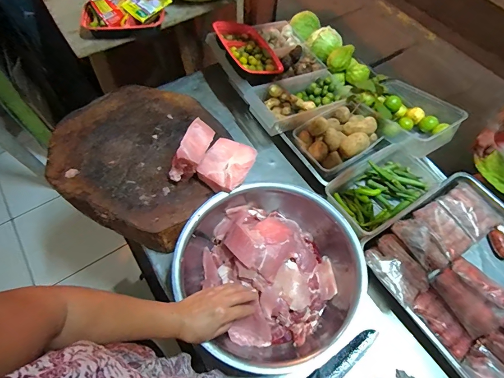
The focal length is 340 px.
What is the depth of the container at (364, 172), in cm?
83.9
